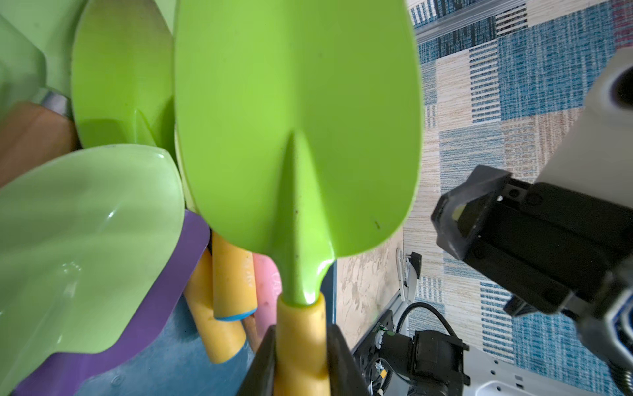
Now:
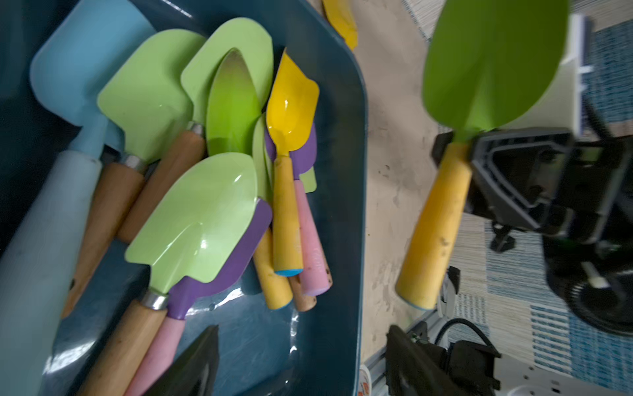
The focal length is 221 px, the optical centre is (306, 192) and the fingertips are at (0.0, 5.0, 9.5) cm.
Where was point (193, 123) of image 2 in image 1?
[48, 92]
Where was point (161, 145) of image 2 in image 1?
out of view
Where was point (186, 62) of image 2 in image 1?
out of view
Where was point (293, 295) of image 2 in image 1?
[246, 335]
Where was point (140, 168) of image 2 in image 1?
out of view
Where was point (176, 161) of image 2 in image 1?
[8, 155]
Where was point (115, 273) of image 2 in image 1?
out of view
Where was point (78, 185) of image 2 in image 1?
out of view
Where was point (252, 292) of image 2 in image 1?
[188, 338]
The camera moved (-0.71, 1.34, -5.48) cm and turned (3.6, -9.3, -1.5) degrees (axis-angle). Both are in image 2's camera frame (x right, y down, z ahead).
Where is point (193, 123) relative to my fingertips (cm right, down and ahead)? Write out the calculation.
Same point in image 1: (48, 92)
Lens distortion: small
Without the rotation = (48, 92) rotated by (-3.6, 9.3, 1.5) degrees = (126, 116)
Parallax in x = 126 - 193 = -67 px
Pixels from centre = 126 - 306 = -180 px
Depth = (focal length * move right - pixels from centre * move ahead) / parallax = (221 * (-0.71) - (-180) * (-5.48)) / (-67) = (-156.91 - 986.4) / (-67) = -1143.31 / (-67) = 17.1 cm
Right of the camera ~ -8.8 cm
Down from the camera ~ -5.0 cm
Offset = (right, down, depth) - fingertips = (-8.8, -5.0, 17.1) - (0.0, 5.0, 9.5) = (-8.8, -10.0, 7.6) cm
Is that point where the fingertips would close? no
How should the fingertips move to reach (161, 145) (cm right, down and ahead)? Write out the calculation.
Same point in image 1: out of view, so can't triangulate
Estimated depth ~ 15.4 cm
Right of the camera ~ -10.1 cm
Down from the camera ~ -3.1 cm
Offset = (right, down, depth) - fingertips = (-10.1, -3.1, 15.4) - (0.0, 5.0, 9.5) = (-10.1, -8.1, 5.9) cm
Is that point where the fingertips would close? no
